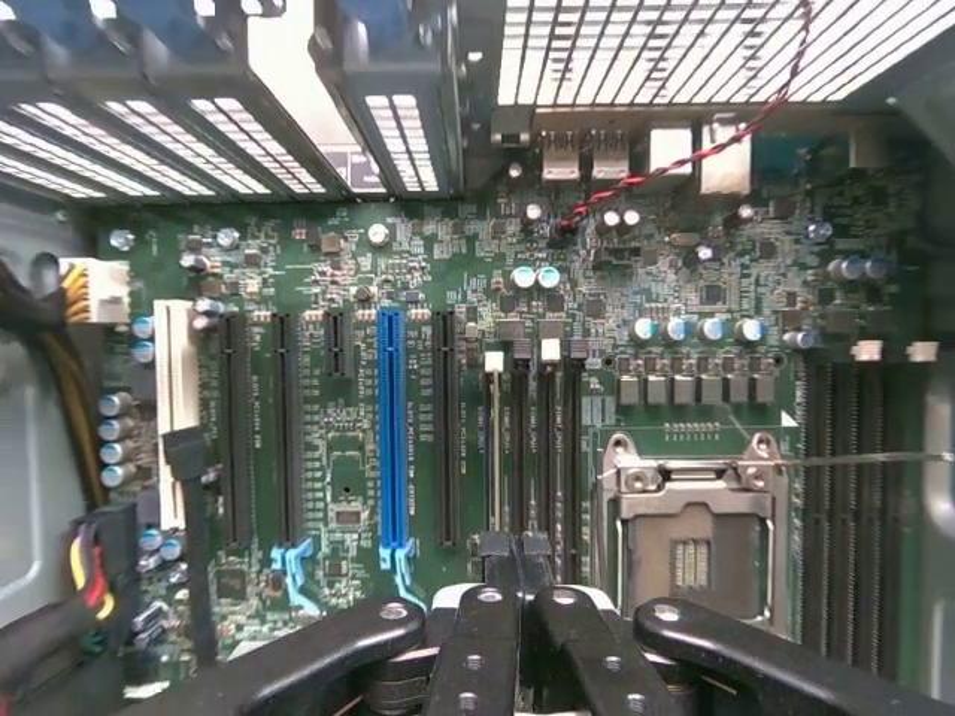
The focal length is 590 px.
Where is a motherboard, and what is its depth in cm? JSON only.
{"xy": [409, 379], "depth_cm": 23.0}
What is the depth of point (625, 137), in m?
0.208
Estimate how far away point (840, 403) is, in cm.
22.7
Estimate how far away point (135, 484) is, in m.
0.231
